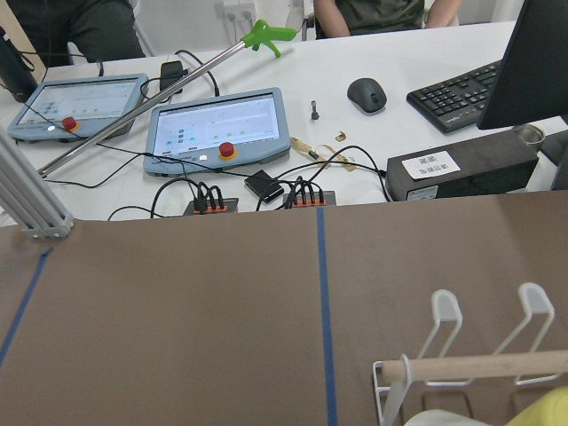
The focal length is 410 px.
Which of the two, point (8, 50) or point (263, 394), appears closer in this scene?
point (263, 394)

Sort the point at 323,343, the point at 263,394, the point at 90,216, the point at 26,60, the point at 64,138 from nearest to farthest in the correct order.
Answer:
the point at 263,394
the point at 323,343
the point at 90,216
the point at 64,138
the point at 26,60

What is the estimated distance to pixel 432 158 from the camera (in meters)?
0.69

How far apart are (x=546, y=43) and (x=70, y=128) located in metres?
0.89

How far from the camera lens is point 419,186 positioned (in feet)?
2.13

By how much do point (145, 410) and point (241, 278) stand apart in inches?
7.20

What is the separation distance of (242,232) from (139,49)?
103.4cm

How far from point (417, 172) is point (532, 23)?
0.26 metres

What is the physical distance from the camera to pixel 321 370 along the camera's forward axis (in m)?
0.45

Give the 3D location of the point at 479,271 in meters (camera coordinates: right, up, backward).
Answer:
(0.238, -0.073, -0.502)

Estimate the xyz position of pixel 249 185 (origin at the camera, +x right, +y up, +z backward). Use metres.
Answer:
(-0.066, 0.050, -0.770)

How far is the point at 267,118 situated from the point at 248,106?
0.06 metres

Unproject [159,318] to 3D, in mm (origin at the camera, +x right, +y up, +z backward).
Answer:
(-156, -132, -508)

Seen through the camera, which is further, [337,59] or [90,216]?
[337,59]

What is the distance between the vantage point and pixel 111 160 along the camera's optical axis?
2.883ft

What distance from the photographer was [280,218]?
0.59 metres

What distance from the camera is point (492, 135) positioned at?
70.5 centimetres

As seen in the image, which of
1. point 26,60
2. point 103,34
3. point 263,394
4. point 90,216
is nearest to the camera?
point 263,394

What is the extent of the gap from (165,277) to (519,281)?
17.41 inches

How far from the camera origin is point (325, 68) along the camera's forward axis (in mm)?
1017

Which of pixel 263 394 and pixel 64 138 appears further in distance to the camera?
pixel 64 138

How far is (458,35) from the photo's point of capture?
3.439 ft

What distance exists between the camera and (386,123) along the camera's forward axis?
0.86 meters
